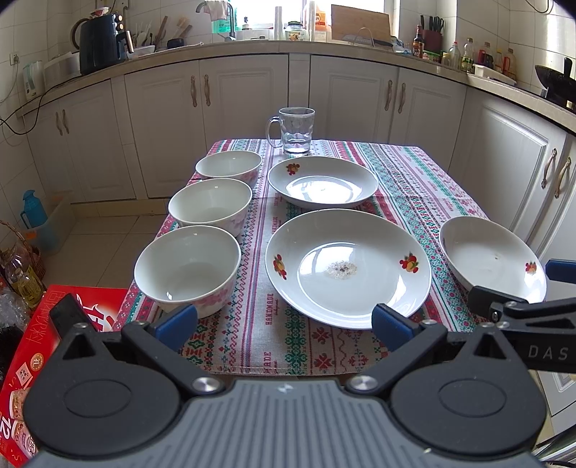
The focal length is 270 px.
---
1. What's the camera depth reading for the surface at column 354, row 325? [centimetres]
Approximately 22.0 cm
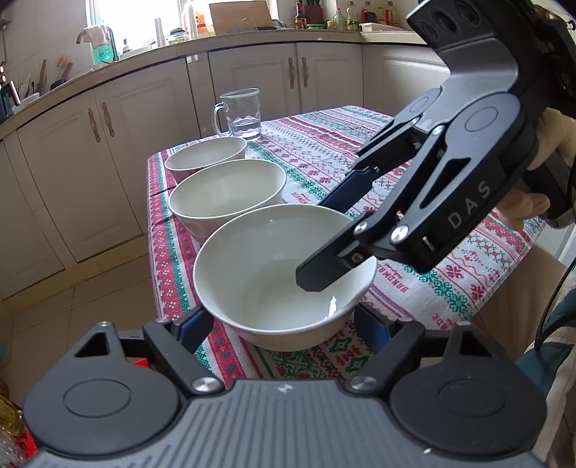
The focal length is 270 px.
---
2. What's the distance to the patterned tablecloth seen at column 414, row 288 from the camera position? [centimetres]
Approximately 18.6 cm
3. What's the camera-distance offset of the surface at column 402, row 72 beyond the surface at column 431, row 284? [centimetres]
Approximately 72.3 cm
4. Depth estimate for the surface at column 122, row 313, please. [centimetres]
Approximately 88.5 cm
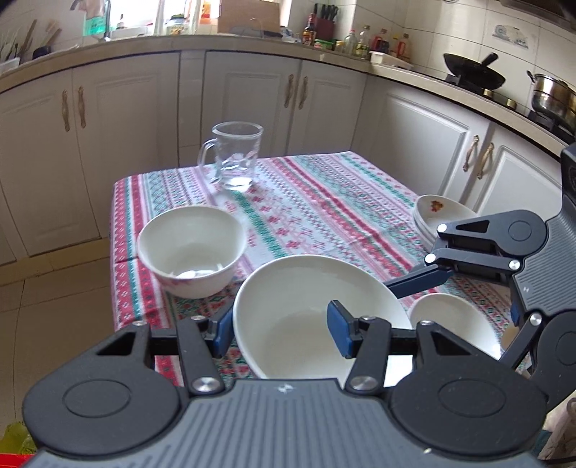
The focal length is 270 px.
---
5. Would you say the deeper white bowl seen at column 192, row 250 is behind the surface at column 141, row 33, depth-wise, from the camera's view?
No
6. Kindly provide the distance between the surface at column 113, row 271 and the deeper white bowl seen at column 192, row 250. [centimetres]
Approximately 10.2 cm
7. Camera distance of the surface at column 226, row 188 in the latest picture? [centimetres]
Approximately 43.1 cm
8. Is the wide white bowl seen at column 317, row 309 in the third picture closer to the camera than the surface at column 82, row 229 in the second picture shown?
Yes
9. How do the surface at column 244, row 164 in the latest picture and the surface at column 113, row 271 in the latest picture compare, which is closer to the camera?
The surface at column 113, row 271 in the latest picture
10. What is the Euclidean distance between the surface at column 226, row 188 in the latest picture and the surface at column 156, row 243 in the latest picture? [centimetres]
Approximately 20.1 cm
